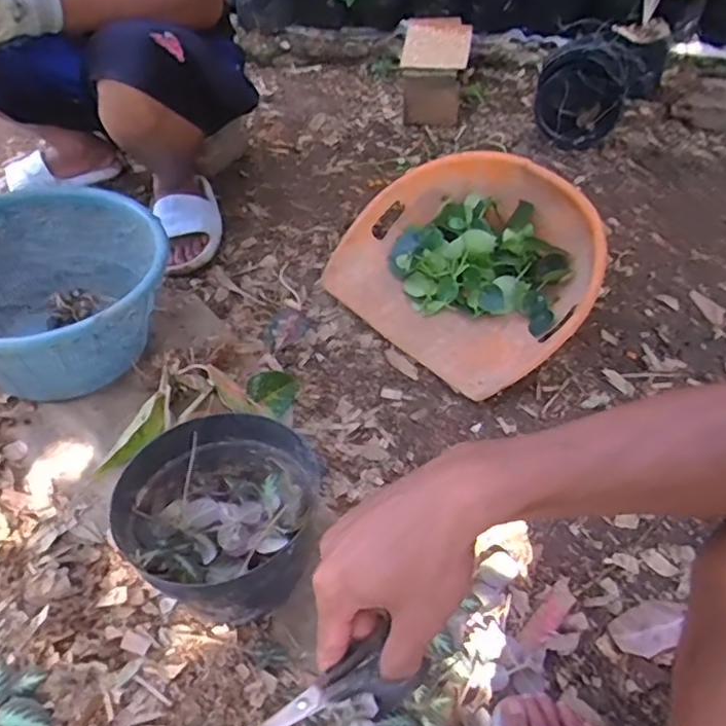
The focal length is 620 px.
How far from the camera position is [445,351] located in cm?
102.1

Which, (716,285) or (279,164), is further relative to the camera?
(279,164)

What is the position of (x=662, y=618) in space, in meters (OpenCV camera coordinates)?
(0.356, 0.304, 0.747)

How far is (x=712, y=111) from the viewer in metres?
1.382

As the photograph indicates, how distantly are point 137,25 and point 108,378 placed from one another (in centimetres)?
50.7

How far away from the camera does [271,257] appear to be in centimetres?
119.7

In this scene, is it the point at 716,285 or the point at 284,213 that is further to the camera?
the point at 284,213

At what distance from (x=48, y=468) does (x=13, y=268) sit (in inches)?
18.30

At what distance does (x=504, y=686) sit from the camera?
68.7cm

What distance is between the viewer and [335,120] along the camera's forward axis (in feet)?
5.056

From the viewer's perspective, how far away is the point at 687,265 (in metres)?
1.117

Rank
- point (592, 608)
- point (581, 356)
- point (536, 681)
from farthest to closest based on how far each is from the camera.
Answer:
point (581, 356), point (592, 608), point (536, 681)

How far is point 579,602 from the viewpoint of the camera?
2.484ft

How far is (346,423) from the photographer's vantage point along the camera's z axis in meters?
0.933

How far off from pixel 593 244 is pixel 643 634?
58.3cm

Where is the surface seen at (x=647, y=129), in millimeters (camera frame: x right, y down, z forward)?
(638, -526, 1419)

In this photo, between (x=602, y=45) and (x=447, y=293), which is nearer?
(x=447, y=293)

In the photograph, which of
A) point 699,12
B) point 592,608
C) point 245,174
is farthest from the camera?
point 699,12

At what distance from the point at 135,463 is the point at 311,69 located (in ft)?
4.437

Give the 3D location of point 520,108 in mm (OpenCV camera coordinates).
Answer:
(378, -611, 1509)

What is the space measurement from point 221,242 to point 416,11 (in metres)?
0.922

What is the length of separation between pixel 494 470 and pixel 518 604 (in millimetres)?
499

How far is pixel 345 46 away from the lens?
5.686ft
